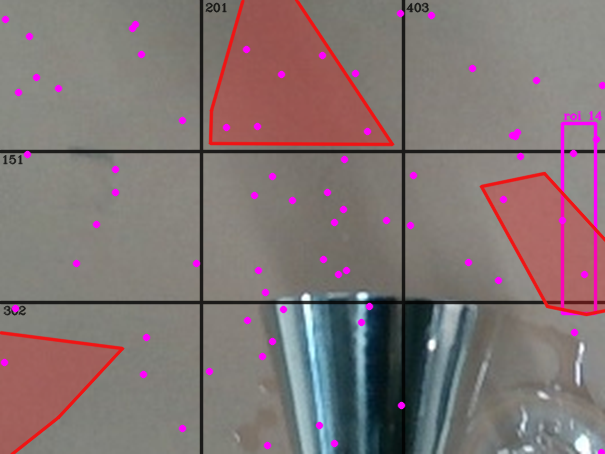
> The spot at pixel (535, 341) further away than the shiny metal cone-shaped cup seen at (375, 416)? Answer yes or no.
yes
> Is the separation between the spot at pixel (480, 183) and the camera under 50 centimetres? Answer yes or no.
yes
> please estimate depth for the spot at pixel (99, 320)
38.7 centimetres
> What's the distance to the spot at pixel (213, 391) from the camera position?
37.5 centimetres
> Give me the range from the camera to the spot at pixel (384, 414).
13.3 centimetres
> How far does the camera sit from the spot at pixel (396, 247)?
33.8 centimetres
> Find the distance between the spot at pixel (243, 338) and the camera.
36.7 centimetres
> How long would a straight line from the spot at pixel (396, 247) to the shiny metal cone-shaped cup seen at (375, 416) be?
20.7 centimetres
